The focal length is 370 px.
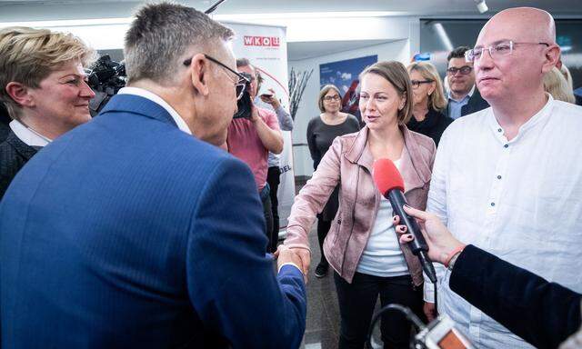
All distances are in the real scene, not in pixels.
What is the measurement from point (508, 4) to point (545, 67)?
19.2 ft

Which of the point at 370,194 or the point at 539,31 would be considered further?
the point at 370,194

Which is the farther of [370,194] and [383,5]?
[383,5]

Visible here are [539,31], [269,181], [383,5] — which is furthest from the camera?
[383,5]

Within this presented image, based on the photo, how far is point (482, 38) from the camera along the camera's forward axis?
133 cm

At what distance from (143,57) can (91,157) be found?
285 millimetres

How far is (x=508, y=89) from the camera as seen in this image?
1.25m

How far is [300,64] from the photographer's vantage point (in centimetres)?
783

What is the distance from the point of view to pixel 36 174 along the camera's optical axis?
2.40 feet

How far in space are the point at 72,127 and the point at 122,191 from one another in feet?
3.69

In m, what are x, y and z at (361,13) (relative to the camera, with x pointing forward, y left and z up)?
(6.00, -1.14, 2.61)

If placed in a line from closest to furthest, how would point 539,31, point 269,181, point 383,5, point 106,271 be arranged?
point 106,271
point 539,31
point 269,181
point 383,5

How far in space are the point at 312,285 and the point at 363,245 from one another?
1.93 m

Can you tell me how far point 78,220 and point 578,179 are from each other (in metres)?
1.36

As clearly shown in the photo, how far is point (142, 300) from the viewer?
0.67m

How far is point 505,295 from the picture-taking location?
866mm

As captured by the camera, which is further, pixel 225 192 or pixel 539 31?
pixel 539 31

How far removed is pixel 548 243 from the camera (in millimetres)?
1161

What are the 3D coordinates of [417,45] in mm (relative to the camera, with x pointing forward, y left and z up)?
(6305, -2156, 2187)

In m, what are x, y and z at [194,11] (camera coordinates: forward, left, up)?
(0.91, 0.24, 0.40)

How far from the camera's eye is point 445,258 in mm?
1029

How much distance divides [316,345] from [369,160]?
1506mm

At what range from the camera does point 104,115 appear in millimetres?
792
